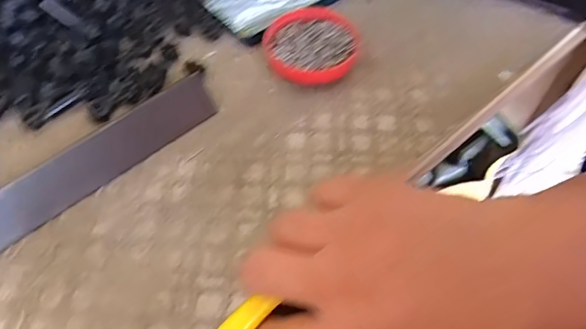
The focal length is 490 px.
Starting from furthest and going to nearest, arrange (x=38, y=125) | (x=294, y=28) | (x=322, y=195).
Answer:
(x=294, y=28), (x=38, y=125), (x=322, y=195)

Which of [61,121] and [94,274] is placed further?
[61,121]

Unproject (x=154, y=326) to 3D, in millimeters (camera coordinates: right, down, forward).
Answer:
(-85, 99, 296)

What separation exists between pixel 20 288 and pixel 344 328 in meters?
0.233

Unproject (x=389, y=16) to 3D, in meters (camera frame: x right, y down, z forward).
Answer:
(0.093, -0.143, 0.474)

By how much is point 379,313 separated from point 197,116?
0.825 ft

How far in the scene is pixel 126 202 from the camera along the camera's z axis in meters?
0.346

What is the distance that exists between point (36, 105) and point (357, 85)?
10.30 inches

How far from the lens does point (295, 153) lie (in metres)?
0.373

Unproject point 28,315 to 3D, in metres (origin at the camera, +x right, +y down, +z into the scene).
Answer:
(-0.166, 0.095, 0.300)

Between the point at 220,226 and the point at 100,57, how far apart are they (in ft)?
0.607

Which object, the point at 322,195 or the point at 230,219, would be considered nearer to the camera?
the point at 322,195

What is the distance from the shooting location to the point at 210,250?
32.3cm

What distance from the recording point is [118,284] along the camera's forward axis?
1.020 feet

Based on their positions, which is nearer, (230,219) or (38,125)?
(230,219)

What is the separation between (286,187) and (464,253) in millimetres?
181

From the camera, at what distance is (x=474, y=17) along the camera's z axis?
475 mm

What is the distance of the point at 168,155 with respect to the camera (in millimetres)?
372

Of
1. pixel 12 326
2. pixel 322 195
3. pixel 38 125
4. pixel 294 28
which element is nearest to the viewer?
pixel 322 195

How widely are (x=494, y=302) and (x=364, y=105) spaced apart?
24.0 cm

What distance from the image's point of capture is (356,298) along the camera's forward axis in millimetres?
184

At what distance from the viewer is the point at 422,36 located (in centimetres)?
45.9

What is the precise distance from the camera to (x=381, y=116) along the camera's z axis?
1.296 feet
